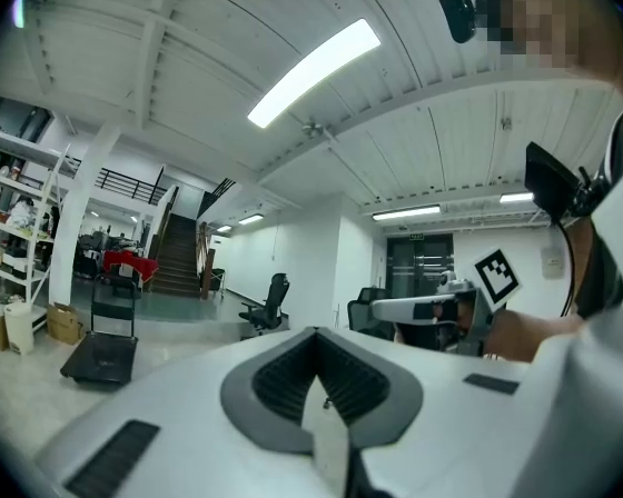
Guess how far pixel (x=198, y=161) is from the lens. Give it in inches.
83.7 in or so.
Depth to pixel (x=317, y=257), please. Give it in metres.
It's 3.149 m away.
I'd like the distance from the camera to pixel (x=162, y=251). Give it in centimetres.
About 409.7 cm.
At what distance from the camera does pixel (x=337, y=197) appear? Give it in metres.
Looks like 3.135 m.
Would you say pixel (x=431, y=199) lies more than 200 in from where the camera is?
No
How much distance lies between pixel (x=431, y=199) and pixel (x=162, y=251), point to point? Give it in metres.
My estimate is 6.843 m.
